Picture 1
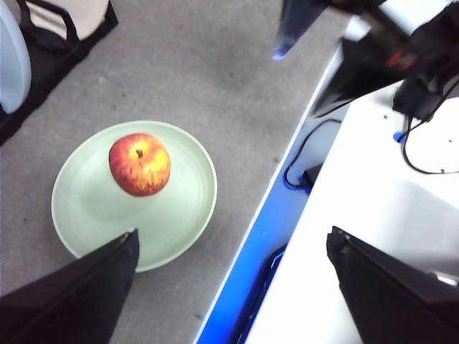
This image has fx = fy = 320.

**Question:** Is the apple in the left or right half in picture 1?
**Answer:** left

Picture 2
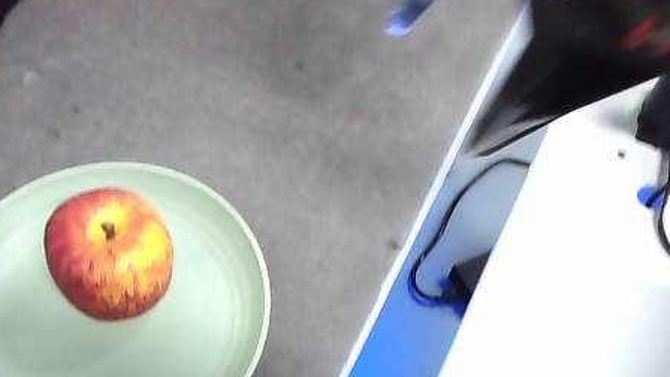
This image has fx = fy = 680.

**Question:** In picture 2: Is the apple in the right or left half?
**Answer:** left

